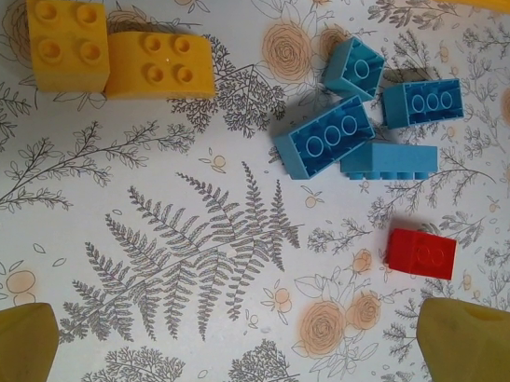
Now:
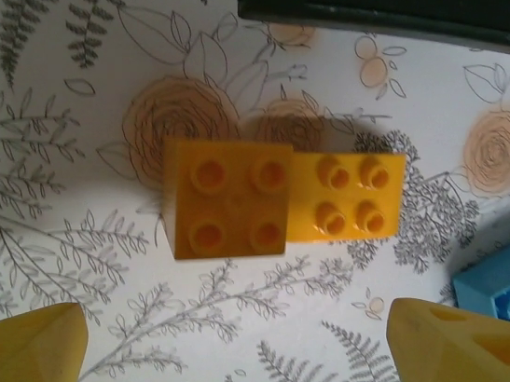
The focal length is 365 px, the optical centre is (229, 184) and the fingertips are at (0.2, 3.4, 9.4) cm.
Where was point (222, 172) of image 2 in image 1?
[55, 10]
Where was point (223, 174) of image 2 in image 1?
[56, 12]
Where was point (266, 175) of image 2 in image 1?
[85, 14]
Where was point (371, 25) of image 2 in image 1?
out of view
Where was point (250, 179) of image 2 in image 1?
[75, 16]
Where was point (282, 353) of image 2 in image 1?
[149, 197]
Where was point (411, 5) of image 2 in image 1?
out of view
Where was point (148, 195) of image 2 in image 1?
[27, 72]
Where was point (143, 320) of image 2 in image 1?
[32, 166]
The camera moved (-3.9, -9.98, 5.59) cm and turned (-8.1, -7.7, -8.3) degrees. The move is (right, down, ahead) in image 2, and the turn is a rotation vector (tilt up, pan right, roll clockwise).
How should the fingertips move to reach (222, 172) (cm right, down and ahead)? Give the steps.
Match in image 1: (55, 10)
Lens distortion: small
With the camera's turn undone = (55, 10) rotated by (8.1, 7.7, 8.3) degrees = (131, -69)
Disparity in y = -69 - 172 = -241 px
Pixels from centre = -69 - 184 = -253 px
Depth = (focal length * move down - pixels from centre * move ahead) / disparity = (365 * (-9.98) - (-253) * 5.59) / (-241) = (-3642.7 - (-1414.27)) / (-241) = -2228.43 / (-241) = 9.2 cm
Right of the camera = (x - centre x) * depth / focal length = (222 - 229) * 9.2 / 365 = -0.2 cm
Down from the camera = (y - centre y) * depth / focal length = (172 - 184) * 9.2 / 365 = -0.3 cm
Offset = (right, down, depth) - fingertips = (-0.2, -0.3, 9.2) - (0.2, 3.4, 9.4) = (-0.4, -3.7, -0.2) cm
Between the fingers? no
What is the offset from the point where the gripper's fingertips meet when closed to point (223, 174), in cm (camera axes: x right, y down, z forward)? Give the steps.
Match in image 1: (56, 12)
Lens distortion: small
With the camera's turn undone = (56, 12) rotated by (8.1, 7.7, 8.3) degrees = (132, -66)
Disparity in y = -66 - 174 = -240 px
Pixels from centre = -66 - 184 = -250 px
Depth = (focal length * move down - pixels from centre * move ahead) / disparity = (365 * (-9.98) - (-250) * 5.59) / (-240) = (-3642.7 - (-1397.5)) / (-240) = -2245.2 / (-240) = 9.4 cm
Right of the camera = (x - centre x) * depth / focal length = (223 - 229) * 9.4 / 365 = -0.2 cm
Down from the camera = (y - centre y) * depth / focal length = (174 - 184) * 9.4 / 365 = -0.3 cm
Offset = (right, down, depth) - fingertips = (-0.2, -0.3, 9.4) - (0.2, 3.4, 9.4) = (-0.4, -3.7, 0.0) cm
Between the fingers? no
